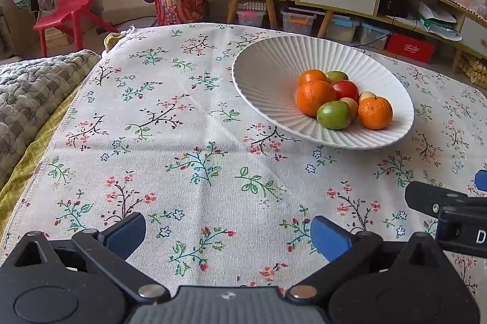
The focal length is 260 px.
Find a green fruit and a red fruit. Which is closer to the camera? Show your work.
Green fruit: pixel (334, 114), depth: about 21.9 cm
Red fruit: pixel (345, 89), depth: about 25.2 cm
Compare the depths: 21.9 < 25.2
Closer to the camera: green fruit
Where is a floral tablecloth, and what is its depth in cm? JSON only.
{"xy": [184, 134], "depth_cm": 25.3}
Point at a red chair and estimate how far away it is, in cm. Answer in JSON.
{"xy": [66, 3], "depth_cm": 98.3}
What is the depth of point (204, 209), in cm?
20.3
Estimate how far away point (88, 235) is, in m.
0.087
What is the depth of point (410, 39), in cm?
97.4
